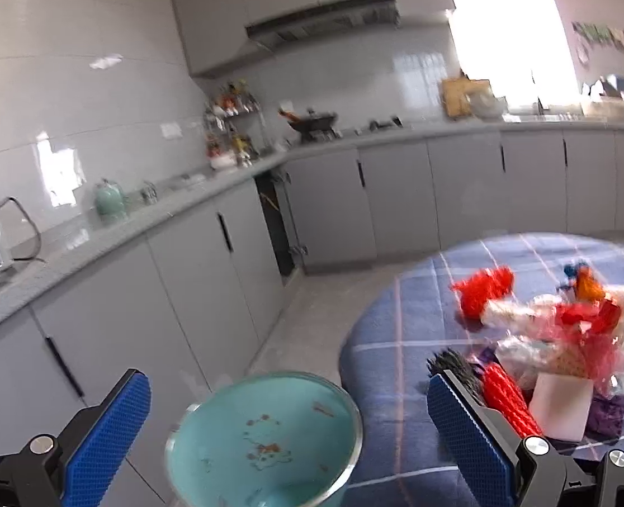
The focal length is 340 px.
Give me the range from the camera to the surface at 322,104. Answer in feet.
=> 7.7ft.
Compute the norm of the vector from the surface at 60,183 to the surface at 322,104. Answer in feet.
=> 5.9ft.
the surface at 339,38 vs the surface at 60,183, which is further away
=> The surface at 339,38.
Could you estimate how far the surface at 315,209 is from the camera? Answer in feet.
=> 6.7ft.
